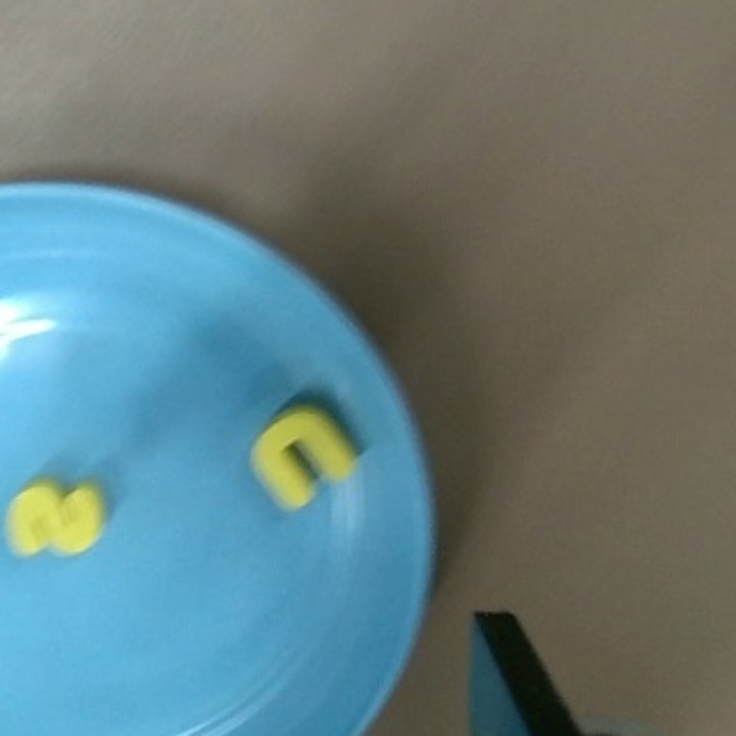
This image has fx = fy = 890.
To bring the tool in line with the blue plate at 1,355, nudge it left.
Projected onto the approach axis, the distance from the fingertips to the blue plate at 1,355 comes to 0.07 m.
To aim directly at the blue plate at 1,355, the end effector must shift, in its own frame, up.
